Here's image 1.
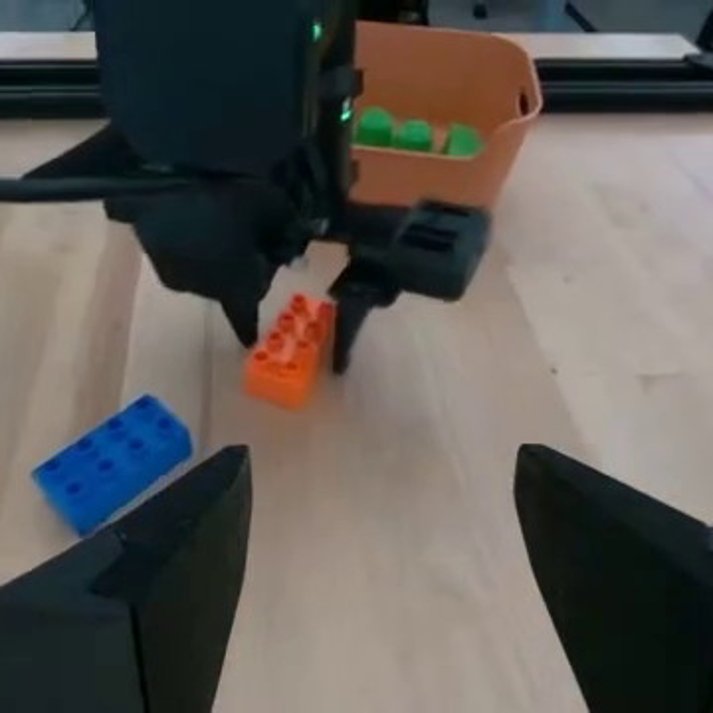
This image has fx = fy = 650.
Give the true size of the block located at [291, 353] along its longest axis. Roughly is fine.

Approximately 63 mm.

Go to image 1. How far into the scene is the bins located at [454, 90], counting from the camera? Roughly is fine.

I'd say 510 mm.

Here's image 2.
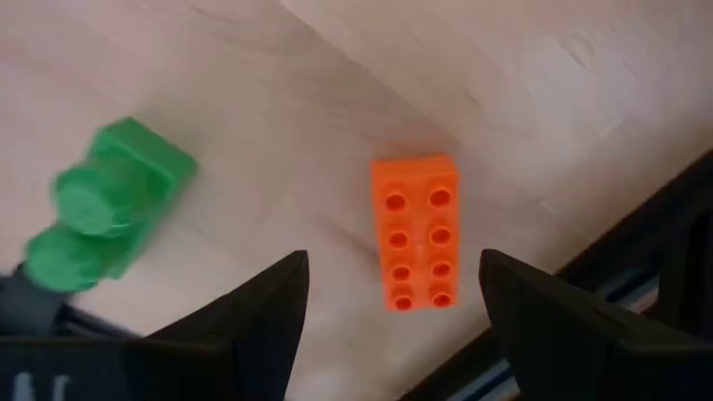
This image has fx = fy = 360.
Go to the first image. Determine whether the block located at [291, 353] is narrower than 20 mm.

no

